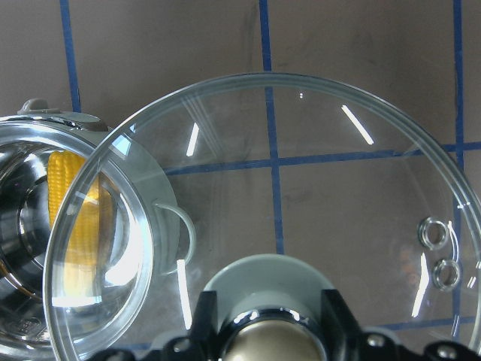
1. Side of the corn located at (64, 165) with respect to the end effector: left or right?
Left for the corn located at (64, 165).
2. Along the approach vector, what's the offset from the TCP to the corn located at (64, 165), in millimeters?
Approx. 197 millimeters.
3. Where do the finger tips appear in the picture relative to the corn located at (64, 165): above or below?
The finger tips appear below the corn located at (64, 165) in the picture.
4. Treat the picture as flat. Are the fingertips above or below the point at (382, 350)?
The fingertips appear above the point at (382, 350) in the picture.
